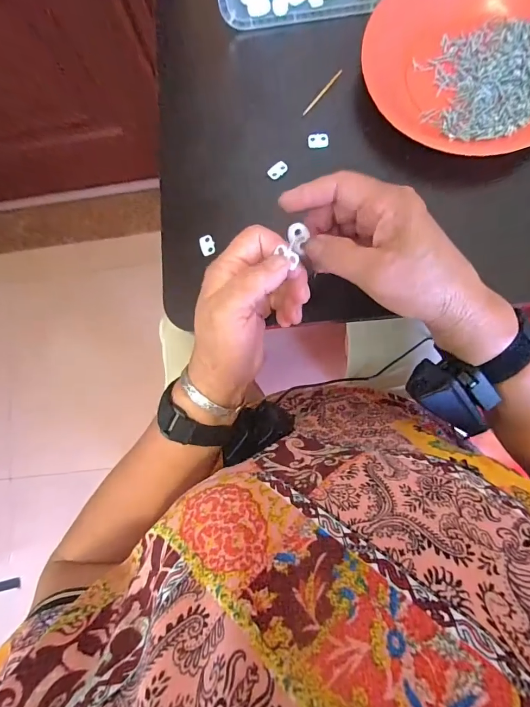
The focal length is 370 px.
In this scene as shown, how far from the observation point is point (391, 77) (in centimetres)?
34.3

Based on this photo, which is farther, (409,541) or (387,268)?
(387,268)

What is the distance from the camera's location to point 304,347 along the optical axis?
3.602ft

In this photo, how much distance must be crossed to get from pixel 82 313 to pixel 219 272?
4.009ft

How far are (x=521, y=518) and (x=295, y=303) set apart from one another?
185 millimetres

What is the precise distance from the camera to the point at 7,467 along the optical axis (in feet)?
3.89

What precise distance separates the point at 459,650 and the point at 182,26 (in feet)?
1.72

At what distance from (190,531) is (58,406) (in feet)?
4.25

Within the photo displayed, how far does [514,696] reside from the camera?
133mm

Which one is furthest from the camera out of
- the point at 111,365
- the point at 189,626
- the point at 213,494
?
the point at 111,365

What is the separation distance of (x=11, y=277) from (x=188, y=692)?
1.36 metres

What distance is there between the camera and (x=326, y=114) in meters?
0.36

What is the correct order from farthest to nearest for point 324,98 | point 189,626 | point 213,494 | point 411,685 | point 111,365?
point 111,365
point 324,98
point 213,494
point 189,626
point 411,685

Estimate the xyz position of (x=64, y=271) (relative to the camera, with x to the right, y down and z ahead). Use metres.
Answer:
(-0.669, -0.272, 1.240)

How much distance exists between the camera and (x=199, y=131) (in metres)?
0.35

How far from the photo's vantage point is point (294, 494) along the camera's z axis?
0.714ft

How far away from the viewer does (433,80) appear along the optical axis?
0.35 m

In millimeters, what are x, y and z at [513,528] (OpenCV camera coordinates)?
(122, 86, 183)

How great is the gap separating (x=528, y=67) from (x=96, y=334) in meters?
1.34

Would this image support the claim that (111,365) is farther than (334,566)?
Yes

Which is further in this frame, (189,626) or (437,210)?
(437,210)

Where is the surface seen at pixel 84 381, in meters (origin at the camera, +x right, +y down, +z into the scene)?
(-0.658, 0.102, 1.356)

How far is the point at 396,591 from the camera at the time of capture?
0.17 m
